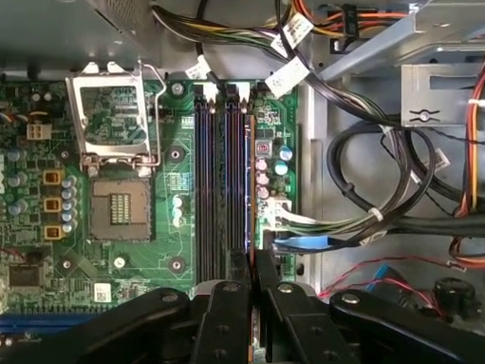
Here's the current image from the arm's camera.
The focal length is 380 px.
Quick check: width of the processor socket?
A) 4.0 cm B) 2.6 cm
=> A) 4.0 cm
Q: distance between the ram @ (249, 189) and the processor socket @ (119, 208)?
A) 4.2 cm B) 8.9 cm C) 18.5 cm
=> B) 8.9 cm
